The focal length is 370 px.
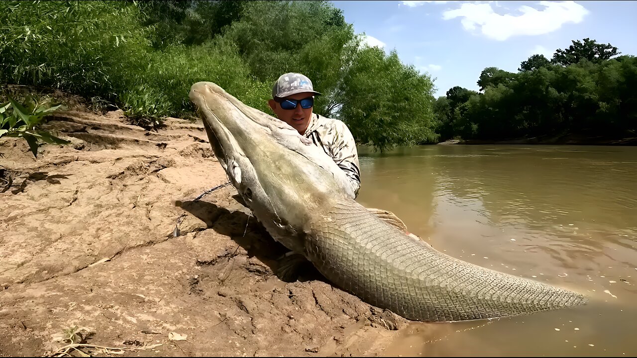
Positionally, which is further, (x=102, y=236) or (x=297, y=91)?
(x=297, y=91)

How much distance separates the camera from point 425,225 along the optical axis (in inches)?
186

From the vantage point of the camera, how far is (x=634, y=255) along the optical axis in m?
3.37

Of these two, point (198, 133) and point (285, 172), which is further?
point (198, 133)

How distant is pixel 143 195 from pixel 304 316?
201cm

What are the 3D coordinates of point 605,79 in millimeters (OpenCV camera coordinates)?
(23497, -8158, 29875)

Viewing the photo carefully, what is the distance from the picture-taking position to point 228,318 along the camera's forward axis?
1.93 meters

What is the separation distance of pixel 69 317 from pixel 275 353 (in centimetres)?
97

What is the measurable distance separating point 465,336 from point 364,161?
13.7 meters

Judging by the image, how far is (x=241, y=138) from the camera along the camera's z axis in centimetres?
260

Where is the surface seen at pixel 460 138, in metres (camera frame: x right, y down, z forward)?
(18.82, -5.31, 48.41)

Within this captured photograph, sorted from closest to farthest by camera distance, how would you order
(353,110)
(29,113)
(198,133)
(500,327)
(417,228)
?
(500,327) < (29,113) < (417,228) < (198,133) < (353,110)

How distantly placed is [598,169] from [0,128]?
13.1 metres

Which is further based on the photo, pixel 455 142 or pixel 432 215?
pixel 455 142

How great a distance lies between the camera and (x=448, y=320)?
2.17 m

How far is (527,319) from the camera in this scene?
2.16 meters

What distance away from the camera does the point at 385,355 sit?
5.87 ft

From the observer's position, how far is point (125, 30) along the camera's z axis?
8.03m

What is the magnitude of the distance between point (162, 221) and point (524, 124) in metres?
44.0

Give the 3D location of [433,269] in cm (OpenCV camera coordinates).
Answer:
(71, 56, 227)

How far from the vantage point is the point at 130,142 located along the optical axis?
4.95 m

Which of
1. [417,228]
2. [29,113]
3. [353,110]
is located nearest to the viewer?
[29,113]

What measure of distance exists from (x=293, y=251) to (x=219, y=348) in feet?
3.17
